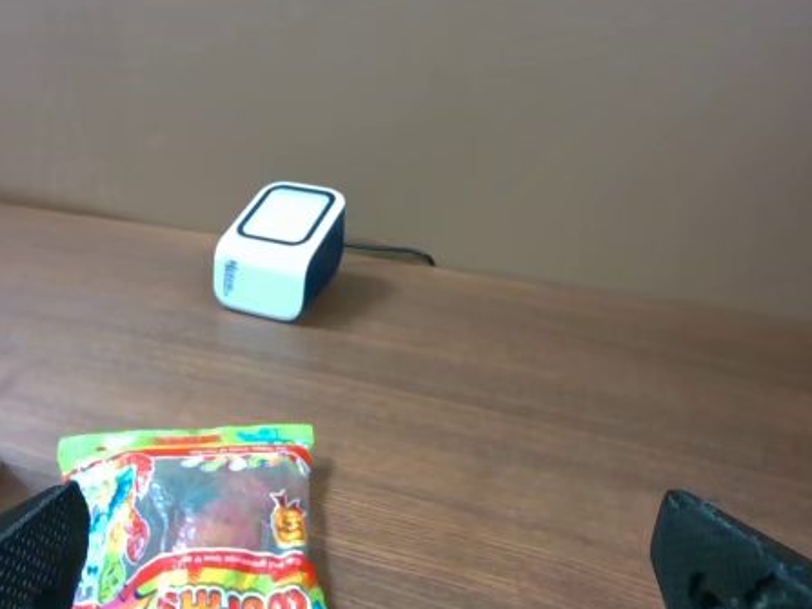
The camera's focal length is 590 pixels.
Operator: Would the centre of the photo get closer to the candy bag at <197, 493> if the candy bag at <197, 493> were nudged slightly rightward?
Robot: yes
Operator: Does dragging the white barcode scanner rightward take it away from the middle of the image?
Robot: no
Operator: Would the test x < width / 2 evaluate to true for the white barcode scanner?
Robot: yes
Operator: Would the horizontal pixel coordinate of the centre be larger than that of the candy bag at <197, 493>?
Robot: yes
